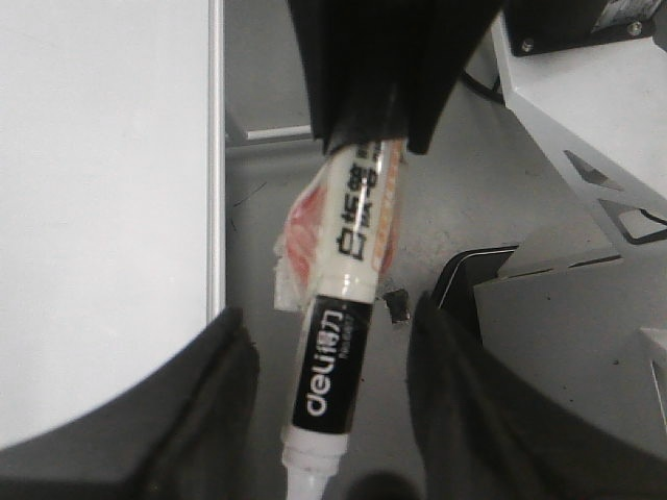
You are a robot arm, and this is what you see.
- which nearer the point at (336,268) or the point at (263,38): point at (336,268)
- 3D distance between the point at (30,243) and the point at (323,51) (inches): 11.0
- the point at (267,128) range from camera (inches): 47.4
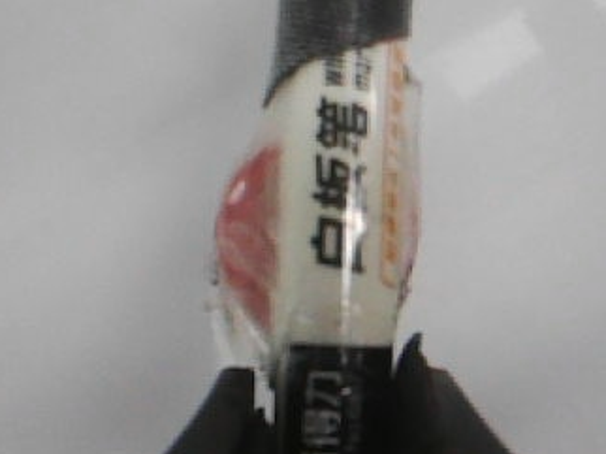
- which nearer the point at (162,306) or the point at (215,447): point at (215,447)
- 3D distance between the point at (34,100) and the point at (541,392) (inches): 8.4
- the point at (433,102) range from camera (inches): 9.8
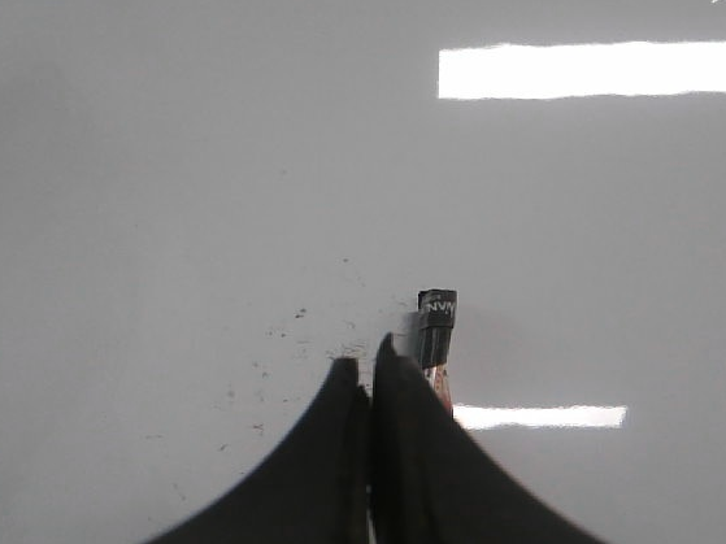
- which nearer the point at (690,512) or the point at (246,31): point at (690,512)
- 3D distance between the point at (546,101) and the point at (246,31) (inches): 7.9
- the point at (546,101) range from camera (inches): 15.9
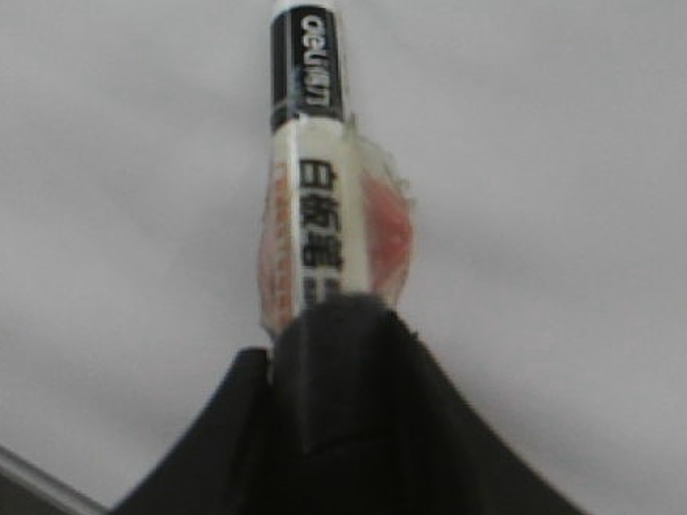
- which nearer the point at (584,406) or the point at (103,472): point at (584,406)
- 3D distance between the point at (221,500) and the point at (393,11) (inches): 6.7
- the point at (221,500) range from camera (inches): 3.0
